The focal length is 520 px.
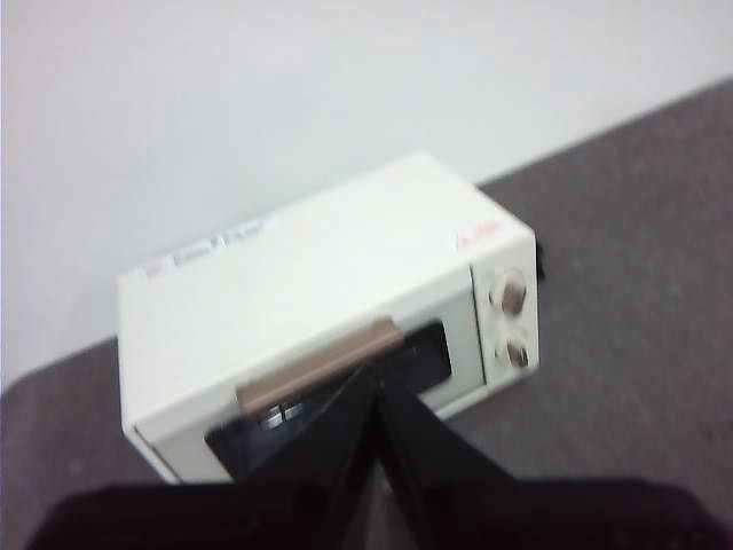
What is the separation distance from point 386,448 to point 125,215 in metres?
0.69

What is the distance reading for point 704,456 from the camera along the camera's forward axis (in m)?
0.48

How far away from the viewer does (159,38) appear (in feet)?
1.98

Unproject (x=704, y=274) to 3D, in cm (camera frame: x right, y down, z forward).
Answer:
(40.1, -0.2, 63.6)

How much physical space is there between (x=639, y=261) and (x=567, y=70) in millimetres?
354

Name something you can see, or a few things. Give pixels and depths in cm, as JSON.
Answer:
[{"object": "oven", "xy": [331, 311], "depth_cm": 42.5}]

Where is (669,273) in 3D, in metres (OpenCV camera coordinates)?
(0.365, -0.003, 0.649)

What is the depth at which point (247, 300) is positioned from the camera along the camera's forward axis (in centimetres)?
45.8

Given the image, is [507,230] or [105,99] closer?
[507,230]

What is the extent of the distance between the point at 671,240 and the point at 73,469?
31.57 inches

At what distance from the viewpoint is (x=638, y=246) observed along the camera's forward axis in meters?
0.69

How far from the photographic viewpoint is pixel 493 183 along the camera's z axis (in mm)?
882

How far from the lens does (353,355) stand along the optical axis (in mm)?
399

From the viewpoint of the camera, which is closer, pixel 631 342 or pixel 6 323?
pixel 631 342

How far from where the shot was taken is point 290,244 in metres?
0.51

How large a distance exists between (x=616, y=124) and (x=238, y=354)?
2.726ft

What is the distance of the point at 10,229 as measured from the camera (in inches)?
25.71

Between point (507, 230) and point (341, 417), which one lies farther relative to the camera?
point (507, 230)
